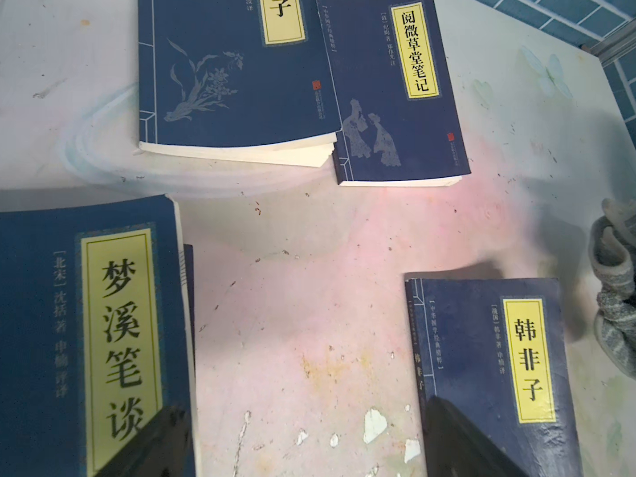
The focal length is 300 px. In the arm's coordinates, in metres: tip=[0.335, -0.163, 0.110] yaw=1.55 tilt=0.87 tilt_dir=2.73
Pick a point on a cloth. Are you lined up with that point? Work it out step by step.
Cloth: pixel (633, 351)
Going straight down, the gripper lands at: (239, 374)
Error right in the picture ~ 0.345 m
Error up in the picture ~ 0.009 m
Picture right, in the arm's axes = (cos(yaw), sin(yaw)) = (cos(1.55), sin(1.55)) = (0.021, 1.000)
Picture up, in the arm's axes = (-sin(yaw), cos(yaw)) = (-1.000, 0.021)
Move = error right * picture right + error up * picture up = 0.345 * (0.021, 1.000) + 0.009 * (-1.000, 0.021) = (-0.002, 0.345) m
Goal = tip + move = (0.335, -0.163) + (-0.002, 0.345) = (0.333, 0.182) m
Distance to move = sqrt((-0.002)**2 + 0.345**2) = 0.345 m
Lined up (within 0.02 m)? 0.345 >= 0.02, so no
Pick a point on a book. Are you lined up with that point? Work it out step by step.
Book: pixel (470, 347)
Going straight down, the gripper lands at: (239, 374)
Error right in the picture ~ 0.174 m
Error up in the picture ~ 0.014 m
Picture right, in the arm's axes = (cos(yaw), sin(yaw)) = (cos(1.55), sin(1.55)) = (0.021, 1.000)
Picture up, in the arm's axes = (-sin(yaw), cos(yaw)) = (-1.000, 0.021)
Move = error right * picture right + error up * picture up = 0.174 * (0.021, 1.000) + 0.014 * (-1.000, 0.021) = (-0.010, 0.174) m
Goal = tip + move = (0.335, -0.163) + (-0.010, 0.174) = (0.325, 0.011) m
Distance to move = sqrt((-0.010)**2 + 0.174**2) = 0.174 m
Lined up (within 0.02 m)? 0.174 >= 0.02, so no
